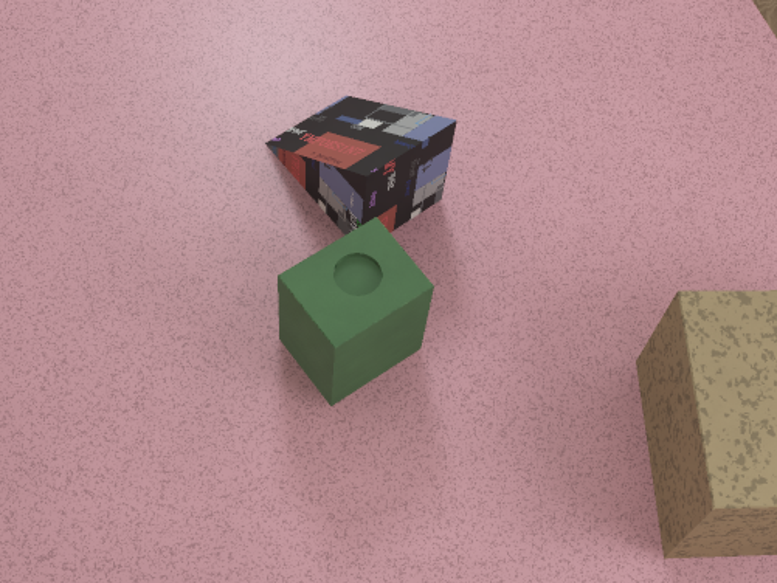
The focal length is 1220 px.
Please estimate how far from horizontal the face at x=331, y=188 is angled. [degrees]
90
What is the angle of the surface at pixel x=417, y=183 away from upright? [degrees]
0
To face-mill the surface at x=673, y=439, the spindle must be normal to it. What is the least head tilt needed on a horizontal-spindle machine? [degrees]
0
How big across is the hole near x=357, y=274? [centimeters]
2.5
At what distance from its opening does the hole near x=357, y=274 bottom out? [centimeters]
0.4
